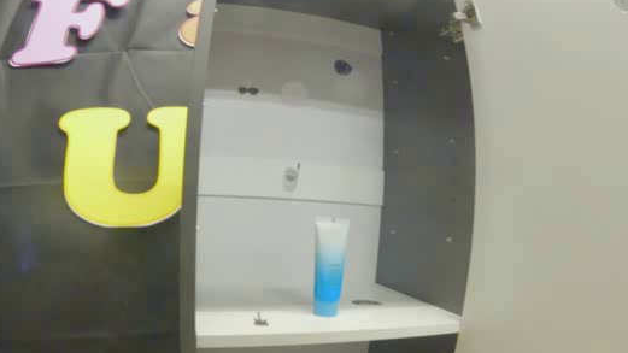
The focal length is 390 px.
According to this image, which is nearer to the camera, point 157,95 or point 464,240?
point 464,240

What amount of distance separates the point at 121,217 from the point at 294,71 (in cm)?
52.2

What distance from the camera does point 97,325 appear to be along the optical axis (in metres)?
0.72

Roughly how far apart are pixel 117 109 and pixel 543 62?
34.78 inches

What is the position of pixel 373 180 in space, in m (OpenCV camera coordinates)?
(0.116, 0.005, 0.759)

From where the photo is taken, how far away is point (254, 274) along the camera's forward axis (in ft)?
2.18

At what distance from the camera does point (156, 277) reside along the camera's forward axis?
2.595 ft

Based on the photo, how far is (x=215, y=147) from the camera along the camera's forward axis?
686mm

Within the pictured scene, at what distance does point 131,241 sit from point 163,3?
0.83 meters

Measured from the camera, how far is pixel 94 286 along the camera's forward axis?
28.89 inches

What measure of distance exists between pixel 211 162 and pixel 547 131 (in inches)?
21.03

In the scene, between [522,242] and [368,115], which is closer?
[522,242]

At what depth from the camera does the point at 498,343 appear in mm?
383

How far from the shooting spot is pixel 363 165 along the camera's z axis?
762 millimetres

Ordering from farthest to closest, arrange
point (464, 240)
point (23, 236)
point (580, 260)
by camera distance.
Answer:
point (23, 236) > point (464, 240) > point (580, 260)

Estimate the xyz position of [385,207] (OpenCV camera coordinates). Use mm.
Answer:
(137, 64, 738)

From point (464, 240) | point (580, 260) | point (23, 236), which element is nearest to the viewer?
point (580, 260)

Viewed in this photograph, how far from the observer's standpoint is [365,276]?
72.6 centimetres

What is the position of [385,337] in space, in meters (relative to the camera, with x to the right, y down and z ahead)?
(0.088, 0.207, 0.407)

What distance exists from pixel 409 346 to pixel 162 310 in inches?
21.97

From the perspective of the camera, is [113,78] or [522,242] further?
[113,78]

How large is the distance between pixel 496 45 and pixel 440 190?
0.27 metres

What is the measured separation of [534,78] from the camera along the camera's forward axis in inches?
15.24
